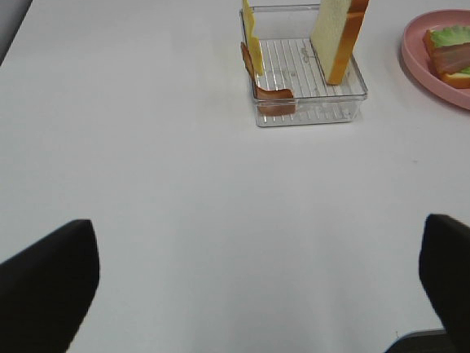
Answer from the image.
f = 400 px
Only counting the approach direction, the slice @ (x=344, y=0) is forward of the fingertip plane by 391 mm.
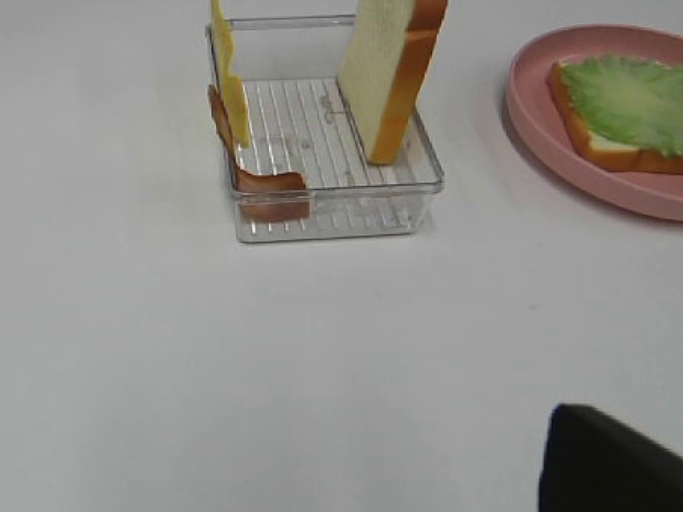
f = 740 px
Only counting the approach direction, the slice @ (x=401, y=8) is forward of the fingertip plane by 392 mm.
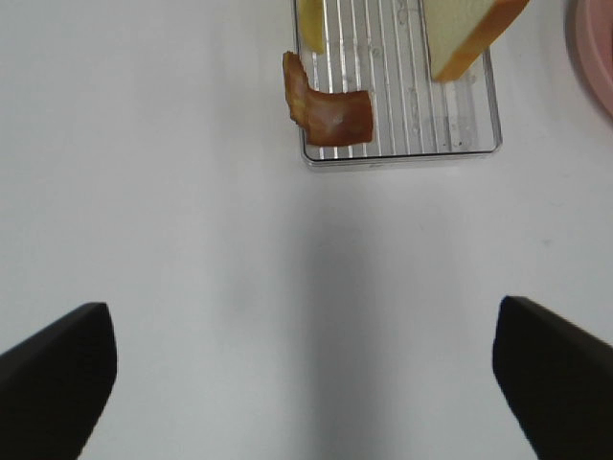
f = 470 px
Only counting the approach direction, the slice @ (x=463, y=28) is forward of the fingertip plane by 232 mm.
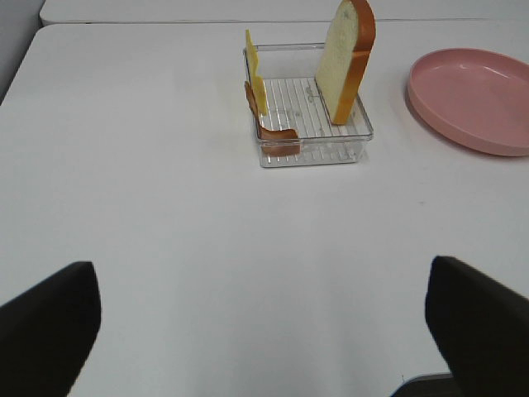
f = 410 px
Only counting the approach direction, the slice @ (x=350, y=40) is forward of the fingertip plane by 391 mm.
